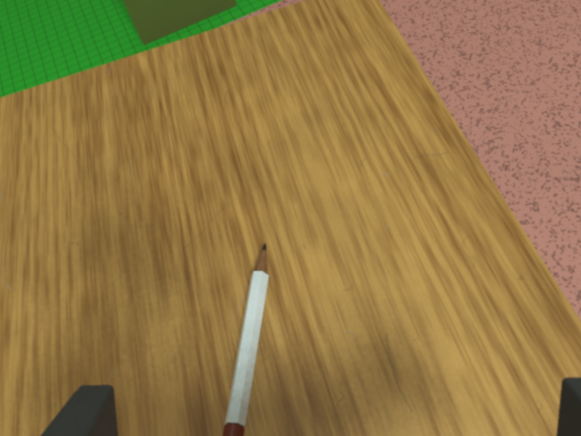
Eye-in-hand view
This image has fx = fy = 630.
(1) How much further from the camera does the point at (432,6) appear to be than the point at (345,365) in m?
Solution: 0.149
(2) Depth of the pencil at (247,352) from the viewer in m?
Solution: 0.296
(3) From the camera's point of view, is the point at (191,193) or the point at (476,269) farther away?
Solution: point at (191,193)
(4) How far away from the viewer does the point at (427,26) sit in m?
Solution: 0.430
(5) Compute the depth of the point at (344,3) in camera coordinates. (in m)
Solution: 0.460
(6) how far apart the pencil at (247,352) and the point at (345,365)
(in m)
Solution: 0.047
